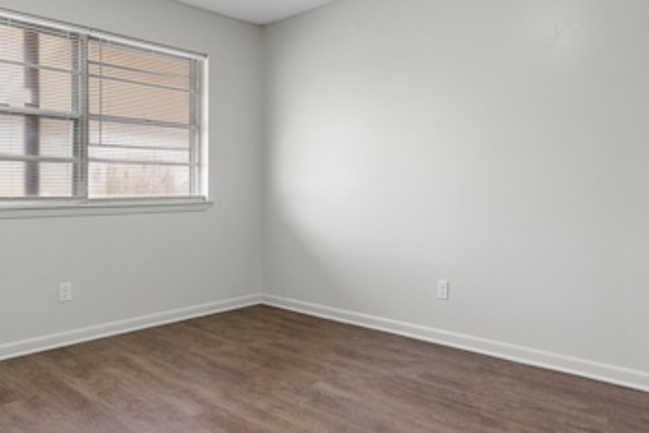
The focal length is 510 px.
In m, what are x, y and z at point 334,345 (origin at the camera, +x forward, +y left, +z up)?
(3.45, -0.09, -0.86)

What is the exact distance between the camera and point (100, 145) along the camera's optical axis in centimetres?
380

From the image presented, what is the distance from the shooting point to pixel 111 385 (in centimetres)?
285

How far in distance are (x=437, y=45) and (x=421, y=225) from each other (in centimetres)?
124

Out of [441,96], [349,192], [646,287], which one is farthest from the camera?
[349,192]

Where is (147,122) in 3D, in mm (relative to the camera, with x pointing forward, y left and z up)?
(4059, 1360, 738)

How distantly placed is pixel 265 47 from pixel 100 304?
8.40 ft

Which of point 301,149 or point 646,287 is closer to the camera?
point 646,287

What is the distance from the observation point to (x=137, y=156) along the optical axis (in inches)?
158

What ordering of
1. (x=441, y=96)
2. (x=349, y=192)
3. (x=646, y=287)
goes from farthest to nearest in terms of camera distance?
(x=349, y=192) > (x=441, y=96) > (x=646, y=287)

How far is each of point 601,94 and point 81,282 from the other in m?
3.50

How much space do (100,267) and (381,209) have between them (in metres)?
2.04

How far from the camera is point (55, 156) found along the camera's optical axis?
3.59 meters

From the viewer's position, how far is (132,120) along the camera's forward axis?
3965 mm

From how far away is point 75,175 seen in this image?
3.69m

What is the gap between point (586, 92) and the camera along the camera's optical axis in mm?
2696

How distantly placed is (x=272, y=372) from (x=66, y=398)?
3.38 ft

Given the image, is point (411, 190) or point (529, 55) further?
point (411, 190)

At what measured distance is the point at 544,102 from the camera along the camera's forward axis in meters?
2.86

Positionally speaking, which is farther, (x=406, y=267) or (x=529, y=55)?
(x=406, y=267)

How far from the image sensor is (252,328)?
3.90 meters

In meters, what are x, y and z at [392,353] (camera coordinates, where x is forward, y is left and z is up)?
(3.27, -0.45, -0.87)

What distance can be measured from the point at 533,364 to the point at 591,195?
105 centimetres
